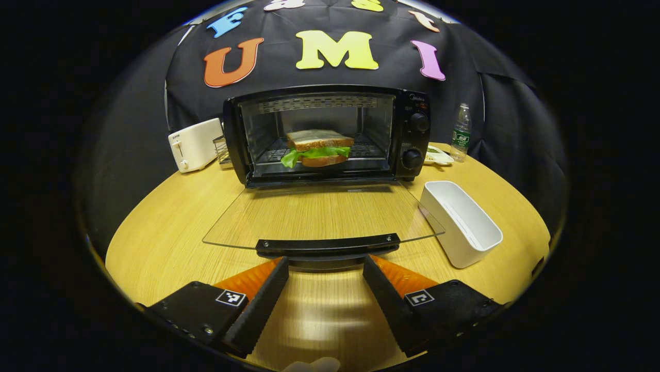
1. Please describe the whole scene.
A black oven stands on a light wooden table with its glass door folded down and a sandwich with lettuce inside. A white appliance is on the left, while a white rectangular container and a clear bottle are on the right. Colourful letters hang on a dark cloth behind, and the gripper's two jaws reach in from the bottom.
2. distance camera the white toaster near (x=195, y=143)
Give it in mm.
About 348 millimeters
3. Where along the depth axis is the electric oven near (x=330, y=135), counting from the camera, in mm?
About 265 millimeters
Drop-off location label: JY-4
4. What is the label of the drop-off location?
The drop-off location is labelled JY-4.
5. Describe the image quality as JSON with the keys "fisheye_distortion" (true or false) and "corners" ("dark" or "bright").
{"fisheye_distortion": true, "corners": "dark"}
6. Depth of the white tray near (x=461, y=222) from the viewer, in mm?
About 170 millimeters
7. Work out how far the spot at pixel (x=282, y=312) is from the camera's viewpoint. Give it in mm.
About 107 millimeters
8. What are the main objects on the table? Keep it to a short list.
Toaster oven, sandwich, white toaster, white container, plastic bottle
